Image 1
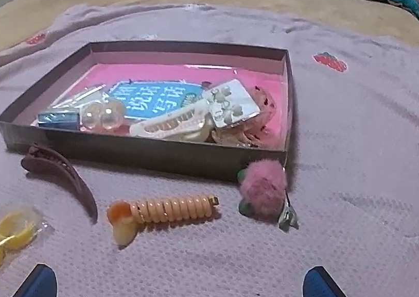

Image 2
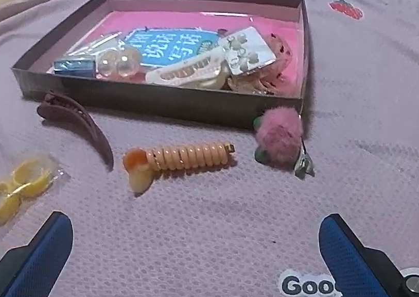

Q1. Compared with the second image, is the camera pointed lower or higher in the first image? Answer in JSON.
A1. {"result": "higher"}

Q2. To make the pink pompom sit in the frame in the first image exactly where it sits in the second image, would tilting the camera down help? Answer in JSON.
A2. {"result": "yes"}

